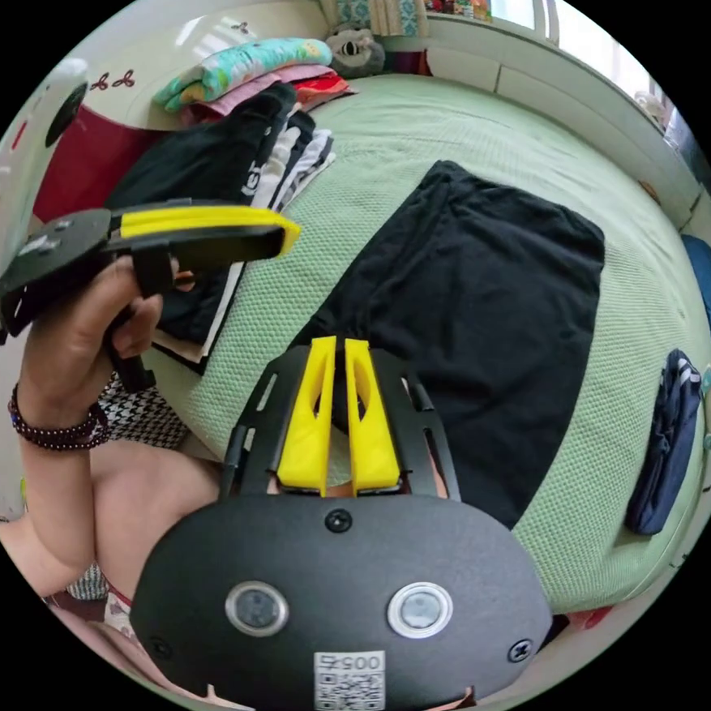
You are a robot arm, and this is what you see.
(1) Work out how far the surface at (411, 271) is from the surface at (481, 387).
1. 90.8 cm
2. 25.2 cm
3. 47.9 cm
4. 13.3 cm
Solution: 4
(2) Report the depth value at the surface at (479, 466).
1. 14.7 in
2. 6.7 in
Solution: 2
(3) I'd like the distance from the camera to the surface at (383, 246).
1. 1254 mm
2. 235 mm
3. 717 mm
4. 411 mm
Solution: 2
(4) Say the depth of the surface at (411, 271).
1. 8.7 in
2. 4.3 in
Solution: 1
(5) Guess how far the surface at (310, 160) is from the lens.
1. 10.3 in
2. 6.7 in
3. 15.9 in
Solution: 1
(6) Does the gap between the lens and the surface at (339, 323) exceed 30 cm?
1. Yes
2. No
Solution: 2
